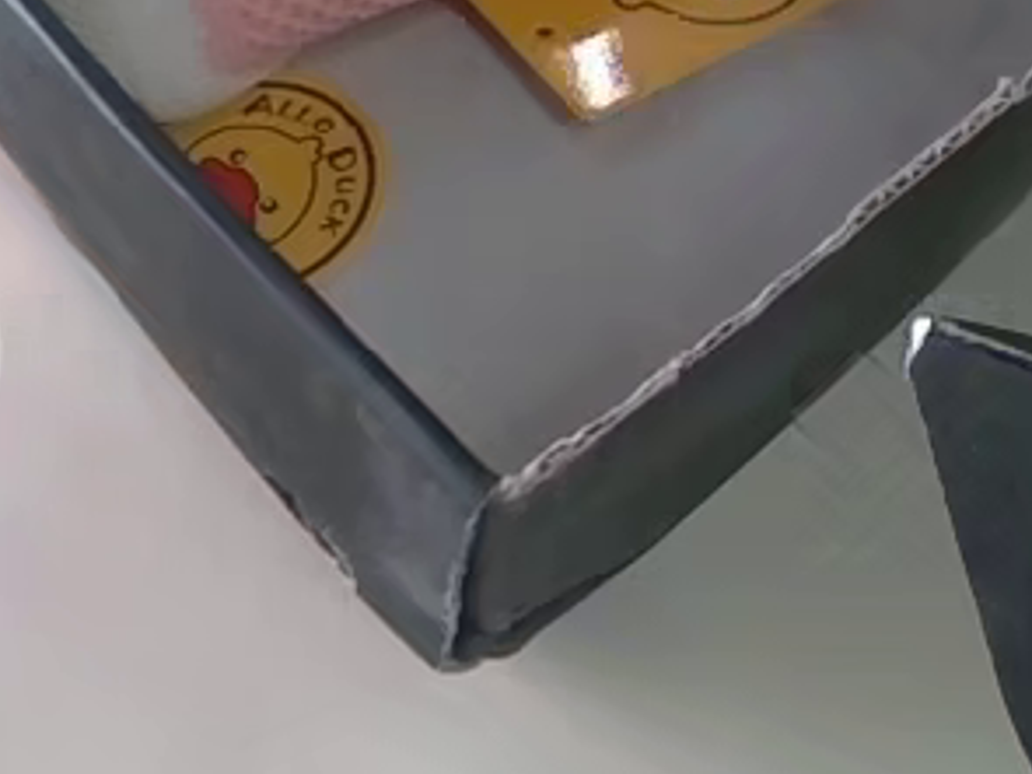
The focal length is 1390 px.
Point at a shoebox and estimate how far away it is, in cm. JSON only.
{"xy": [274, 401], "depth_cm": 15.9}
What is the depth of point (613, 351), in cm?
21.3
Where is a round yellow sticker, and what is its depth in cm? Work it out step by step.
Location: (288, 166)
Edge pixels: (240, 103), (361, 225)
Size in pixels = √((361 - 240)² + (225 - 103)²) = 172 px
Physical size ≈ 3.0 cm
Depth = focal length × physical size / size in pixels = 1390 × 3.0 / 172 = 24.2 cm
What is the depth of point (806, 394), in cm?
18.1
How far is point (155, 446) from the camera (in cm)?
20.9
